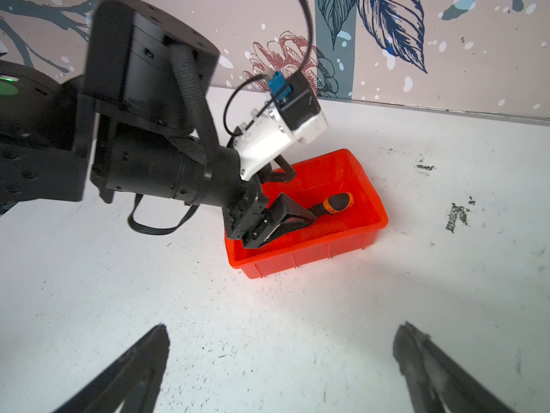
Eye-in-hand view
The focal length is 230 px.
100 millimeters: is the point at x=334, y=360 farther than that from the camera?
Yes
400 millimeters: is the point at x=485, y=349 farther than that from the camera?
No
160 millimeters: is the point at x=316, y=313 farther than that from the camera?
Yes
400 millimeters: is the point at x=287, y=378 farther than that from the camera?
No
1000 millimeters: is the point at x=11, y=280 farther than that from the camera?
No
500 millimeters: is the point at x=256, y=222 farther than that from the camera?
No
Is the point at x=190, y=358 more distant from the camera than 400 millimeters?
No
